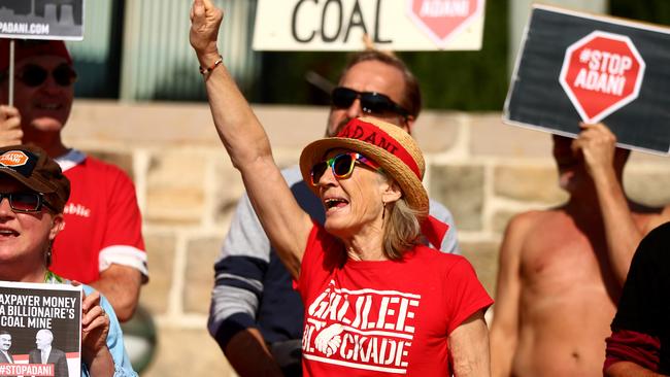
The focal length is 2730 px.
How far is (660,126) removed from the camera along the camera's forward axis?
10.3 metres

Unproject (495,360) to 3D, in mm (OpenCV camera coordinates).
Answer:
(639, 684, 10891)

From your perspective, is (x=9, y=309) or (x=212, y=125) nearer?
(x=9, y=309)

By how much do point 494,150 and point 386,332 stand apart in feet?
19.6

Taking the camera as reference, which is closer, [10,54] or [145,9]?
[10,54]

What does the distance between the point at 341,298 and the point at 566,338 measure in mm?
2458

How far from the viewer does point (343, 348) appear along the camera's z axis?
796 cm

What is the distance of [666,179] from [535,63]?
3170 mm

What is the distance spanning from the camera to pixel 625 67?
1039 cm

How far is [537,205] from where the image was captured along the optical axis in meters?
13.8

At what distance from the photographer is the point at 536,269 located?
10.8 m

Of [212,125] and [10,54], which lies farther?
[212,125]

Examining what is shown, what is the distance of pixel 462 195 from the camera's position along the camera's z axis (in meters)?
13.8

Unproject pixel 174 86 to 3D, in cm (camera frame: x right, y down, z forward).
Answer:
(-89, -57, 1520)

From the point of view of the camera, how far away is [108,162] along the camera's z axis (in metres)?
14.1

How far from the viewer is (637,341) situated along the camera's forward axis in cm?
834

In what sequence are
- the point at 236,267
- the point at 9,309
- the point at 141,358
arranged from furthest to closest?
the point at 141,358 → the point at 236,267 → the point at 9,309

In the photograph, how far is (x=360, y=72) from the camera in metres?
10.1

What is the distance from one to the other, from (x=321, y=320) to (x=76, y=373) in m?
0.96

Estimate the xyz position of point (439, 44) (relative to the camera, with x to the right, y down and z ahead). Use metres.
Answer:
(0.40, -0.56, 10.55)

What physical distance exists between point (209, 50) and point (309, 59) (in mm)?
8160

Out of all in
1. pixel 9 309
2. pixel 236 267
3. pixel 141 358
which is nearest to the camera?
pixel 9 309

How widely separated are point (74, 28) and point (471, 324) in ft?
7.72
